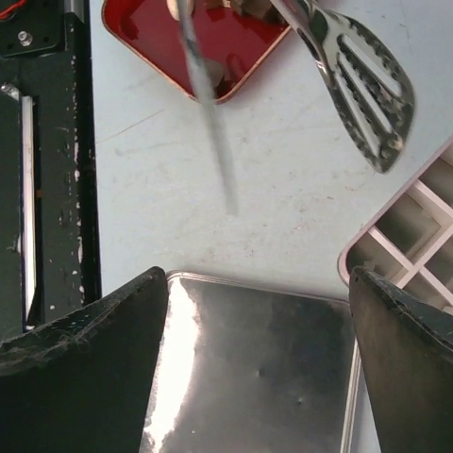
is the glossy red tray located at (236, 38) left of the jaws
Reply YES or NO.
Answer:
YES
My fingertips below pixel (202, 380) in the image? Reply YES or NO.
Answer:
NO
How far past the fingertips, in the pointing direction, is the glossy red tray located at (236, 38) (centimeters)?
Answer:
31.1 centimetres
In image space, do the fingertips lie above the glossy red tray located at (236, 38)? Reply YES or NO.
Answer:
NO
